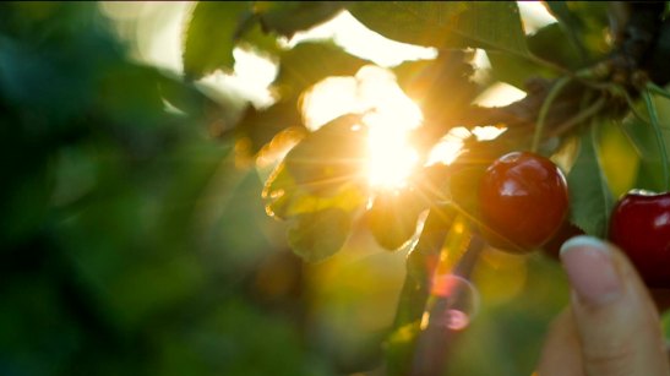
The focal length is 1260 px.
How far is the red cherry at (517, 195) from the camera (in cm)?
25.9
